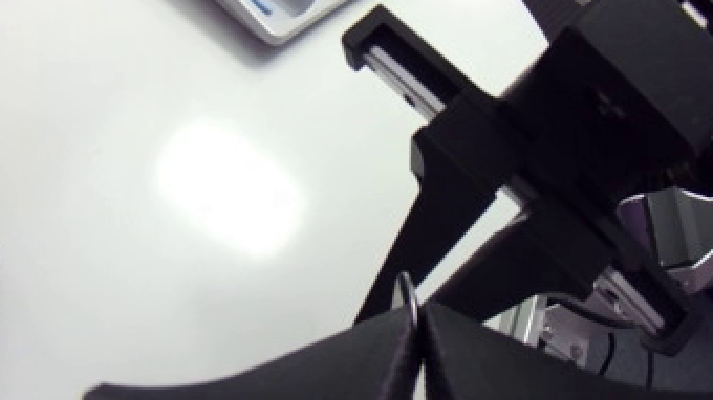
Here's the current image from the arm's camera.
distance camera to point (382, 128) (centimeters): 43.1
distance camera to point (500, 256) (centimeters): 13.2
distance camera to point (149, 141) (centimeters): 32.0
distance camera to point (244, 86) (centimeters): 37.8
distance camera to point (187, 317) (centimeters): 28.3
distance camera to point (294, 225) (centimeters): 34.7
